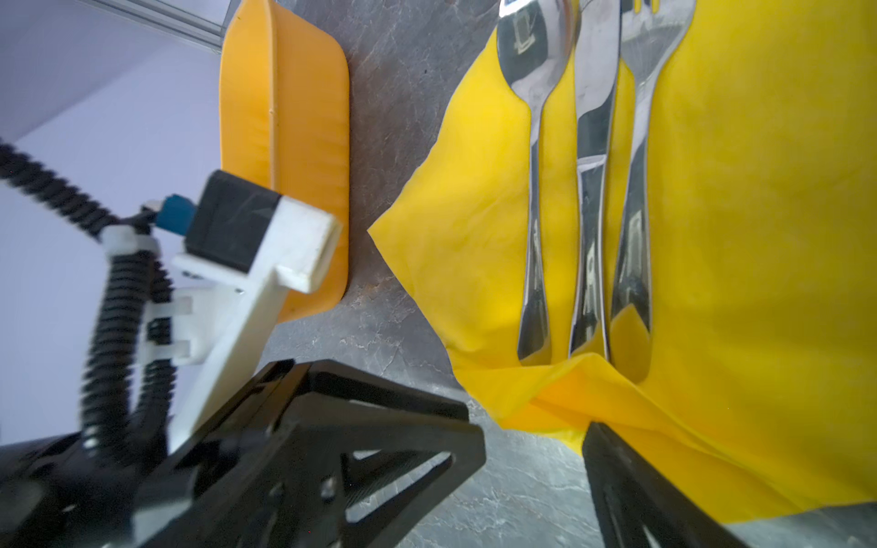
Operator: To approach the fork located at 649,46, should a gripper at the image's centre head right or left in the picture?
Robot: Right
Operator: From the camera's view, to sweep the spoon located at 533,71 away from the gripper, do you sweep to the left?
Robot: No
